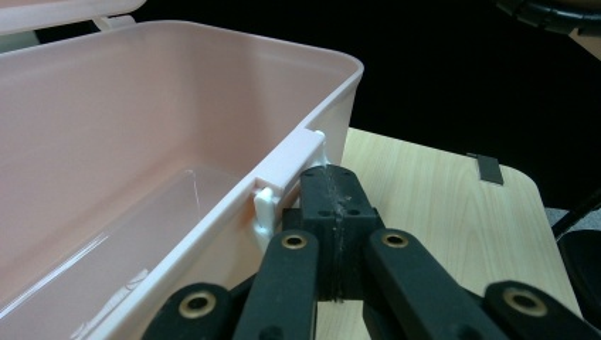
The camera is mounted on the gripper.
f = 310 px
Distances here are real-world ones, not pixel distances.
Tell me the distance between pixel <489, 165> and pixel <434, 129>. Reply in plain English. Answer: The real-world distance between pixel <489, 165> and pixel <434, 129> is approximately 528 mm.
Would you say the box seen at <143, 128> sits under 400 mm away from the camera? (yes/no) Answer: Yes
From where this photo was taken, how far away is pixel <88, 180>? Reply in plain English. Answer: The depth at pixel <88, 180> is 213 mm.
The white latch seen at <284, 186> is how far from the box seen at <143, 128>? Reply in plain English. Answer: From the box seen at <143, 128> to the white latch seen at <284, 186> it is 201 mm.
